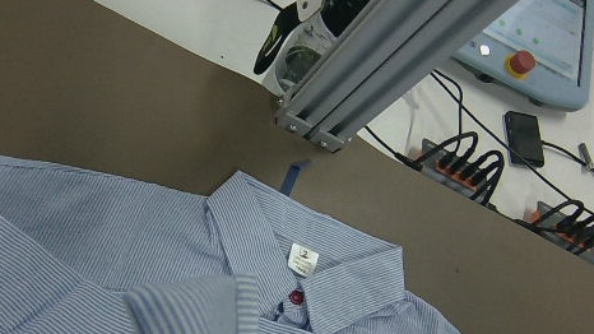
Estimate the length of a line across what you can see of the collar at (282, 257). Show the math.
True size ~ 16.4 cm
Opposite edges: (216, 226), (384, 306)
Apparent size = sqrt((384 - 216)**2 + (306 - 226)**2) = 186 px
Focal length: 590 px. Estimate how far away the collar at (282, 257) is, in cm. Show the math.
Distance = focal length * true size / apparent size = 590 * 16.4 / 186 = 52.0 cm
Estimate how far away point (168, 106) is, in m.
0.509
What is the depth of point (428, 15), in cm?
37.7
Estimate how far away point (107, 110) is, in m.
0.490
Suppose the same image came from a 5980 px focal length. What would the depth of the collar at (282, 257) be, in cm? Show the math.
Distance = focal length * true size / apparent size = 5980 * 16.4 / 186 = 527.3 cm
